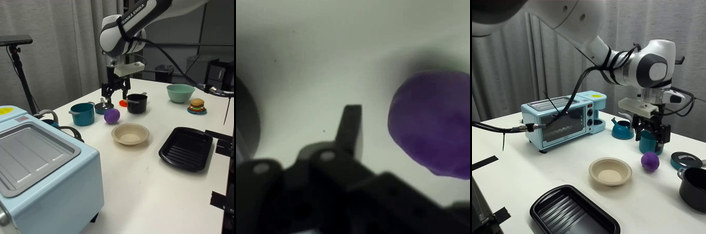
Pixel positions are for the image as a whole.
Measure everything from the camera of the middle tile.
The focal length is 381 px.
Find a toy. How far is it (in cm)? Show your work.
Pixel: (448, 124)
Endpoints: (440, 175), (457, 70)
Span in pixels = sqrt((457 - 440)^2 + (175 - 70)^2) = 106 px
Physical span ≈ 6.6 cm
Depth = focal length * physical span / span in pixels = 381 * 6.6 / 106 = 23.7 cm
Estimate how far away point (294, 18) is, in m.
0.270
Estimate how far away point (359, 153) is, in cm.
14.2
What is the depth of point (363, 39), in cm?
27.4
